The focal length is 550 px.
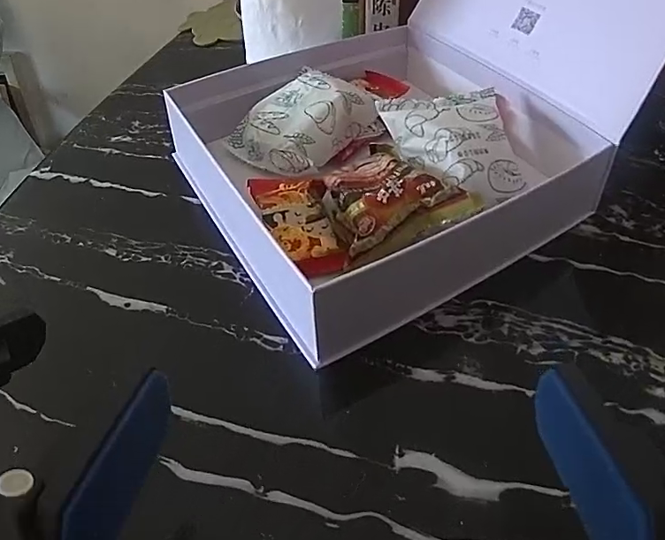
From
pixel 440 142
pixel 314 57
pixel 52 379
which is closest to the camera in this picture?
pixel 52 379

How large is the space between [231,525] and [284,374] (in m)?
0.08

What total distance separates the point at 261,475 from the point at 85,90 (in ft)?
2.71

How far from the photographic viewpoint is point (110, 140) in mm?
425

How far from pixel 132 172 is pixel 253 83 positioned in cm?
11.6

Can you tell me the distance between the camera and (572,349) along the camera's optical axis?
274mm

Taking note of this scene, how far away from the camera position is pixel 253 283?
0.32m

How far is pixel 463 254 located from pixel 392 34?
247 mm

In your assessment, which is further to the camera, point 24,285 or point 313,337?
point 24,285

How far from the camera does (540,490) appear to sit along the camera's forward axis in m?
0.22

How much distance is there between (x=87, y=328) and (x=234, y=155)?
17.2cm

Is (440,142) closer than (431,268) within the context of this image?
No

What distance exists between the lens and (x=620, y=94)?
30.3cm

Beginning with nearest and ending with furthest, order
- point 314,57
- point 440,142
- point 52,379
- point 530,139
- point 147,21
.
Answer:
point 52,379
point 440,142
point 530,139
point 314,57
point 147,21

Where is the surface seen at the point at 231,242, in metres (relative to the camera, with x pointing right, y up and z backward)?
(-0.063, 0.016, -0.334)

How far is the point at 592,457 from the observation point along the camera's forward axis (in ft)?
0.29

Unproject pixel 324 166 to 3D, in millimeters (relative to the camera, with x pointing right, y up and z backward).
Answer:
(-5, 72, -375)

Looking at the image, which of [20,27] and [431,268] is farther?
[20,27]

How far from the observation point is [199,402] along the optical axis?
261 millimetres

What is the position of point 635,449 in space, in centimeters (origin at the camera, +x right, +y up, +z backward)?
(5.3, -3.3, -8.3)

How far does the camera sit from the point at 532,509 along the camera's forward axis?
216 mm

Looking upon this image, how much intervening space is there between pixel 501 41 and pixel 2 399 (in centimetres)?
41.2

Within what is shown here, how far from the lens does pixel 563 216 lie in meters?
0.32
